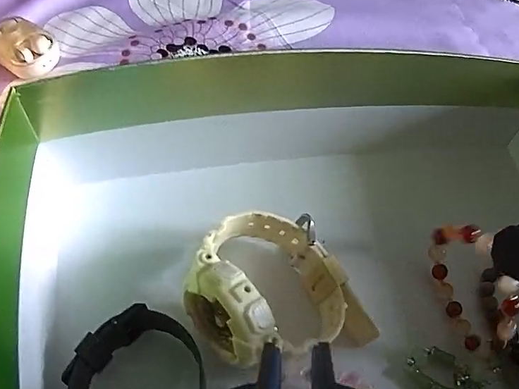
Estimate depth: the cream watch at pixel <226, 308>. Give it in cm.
14.7 centimeters
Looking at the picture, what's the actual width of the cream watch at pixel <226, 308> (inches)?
2.6 inches
